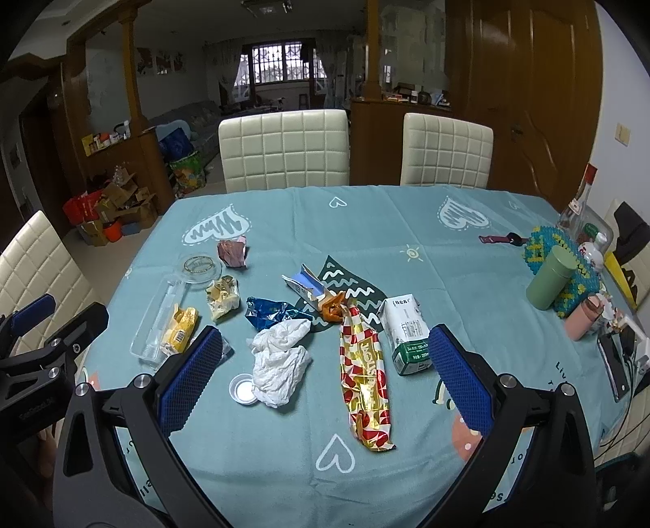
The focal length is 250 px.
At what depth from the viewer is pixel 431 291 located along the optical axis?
392 mm

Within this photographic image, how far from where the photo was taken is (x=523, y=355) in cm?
28.1

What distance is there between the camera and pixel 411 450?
212 millimetres

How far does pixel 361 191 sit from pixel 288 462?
24.33 inches

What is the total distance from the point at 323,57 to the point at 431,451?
6.152m

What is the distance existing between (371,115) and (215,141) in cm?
255.8

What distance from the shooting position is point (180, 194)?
2.335 metres

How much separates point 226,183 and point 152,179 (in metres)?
1.776

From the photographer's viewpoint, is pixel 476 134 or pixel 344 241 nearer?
pixel 344 241

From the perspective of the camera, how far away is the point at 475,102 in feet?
4.699

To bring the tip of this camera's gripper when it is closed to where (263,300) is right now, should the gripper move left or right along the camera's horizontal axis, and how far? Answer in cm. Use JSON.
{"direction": "left", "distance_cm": 8.5}

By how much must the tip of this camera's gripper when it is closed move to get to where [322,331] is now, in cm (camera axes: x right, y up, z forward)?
(-0.3, -6.3, 21.5)

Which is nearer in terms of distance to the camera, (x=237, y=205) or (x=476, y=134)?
(x=237, y=205)

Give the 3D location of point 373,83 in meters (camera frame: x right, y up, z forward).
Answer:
(0.394, 1.407, 1.595)

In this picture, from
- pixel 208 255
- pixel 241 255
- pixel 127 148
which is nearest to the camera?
pixel 241 255

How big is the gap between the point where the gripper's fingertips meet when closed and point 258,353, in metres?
0.188

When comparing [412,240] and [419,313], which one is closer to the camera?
[419,313]

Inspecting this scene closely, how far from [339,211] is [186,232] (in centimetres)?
37.1

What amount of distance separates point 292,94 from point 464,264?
19.490 ft

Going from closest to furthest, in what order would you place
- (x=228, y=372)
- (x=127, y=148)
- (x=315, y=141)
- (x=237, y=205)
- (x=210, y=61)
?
1. (x=228, y=372)
2. (x=237, y=205)
3. (x=315, y=141)
4. (x=127, y=148)
5. (x=210, y=61)

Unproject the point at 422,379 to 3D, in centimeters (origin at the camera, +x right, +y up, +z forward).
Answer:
(12.8, -15.4, 28.1)

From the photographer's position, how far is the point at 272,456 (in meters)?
0.213

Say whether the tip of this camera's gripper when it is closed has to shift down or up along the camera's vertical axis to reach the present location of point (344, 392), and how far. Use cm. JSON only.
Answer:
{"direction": "down", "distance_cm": 12.0}

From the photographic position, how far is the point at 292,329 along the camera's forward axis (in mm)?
317

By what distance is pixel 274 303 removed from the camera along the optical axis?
1.126 feet

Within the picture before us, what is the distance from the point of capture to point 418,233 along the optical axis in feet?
1.678

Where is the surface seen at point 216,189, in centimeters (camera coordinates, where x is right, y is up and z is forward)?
(-114.3, 75.4, 242.7)
